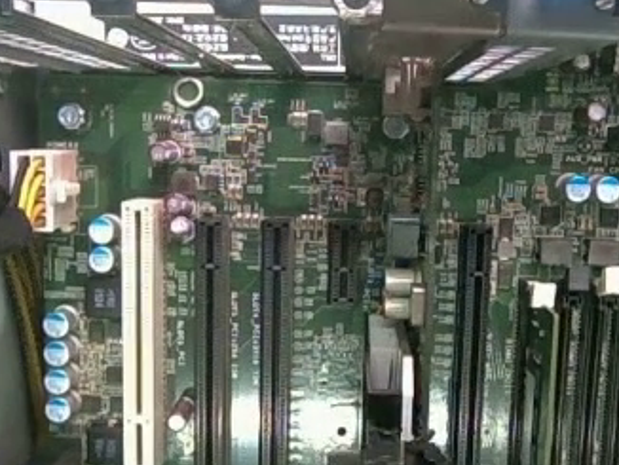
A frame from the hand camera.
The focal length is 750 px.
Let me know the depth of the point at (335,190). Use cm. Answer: 23.3
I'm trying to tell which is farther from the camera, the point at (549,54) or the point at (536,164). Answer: point at (536,164)
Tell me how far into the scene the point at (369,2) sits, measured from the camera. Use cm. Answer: 12.0
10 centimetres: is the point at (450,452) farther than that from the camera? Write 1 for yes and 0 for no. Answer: 1
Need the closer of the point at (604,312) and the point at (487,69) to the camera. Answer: point at (487,69)
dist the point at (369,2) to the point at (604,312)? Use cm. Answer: 14.9
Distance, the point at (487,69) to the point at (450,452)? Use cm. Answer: 12.6
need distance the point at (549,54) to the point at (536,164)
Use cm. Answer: 8.9
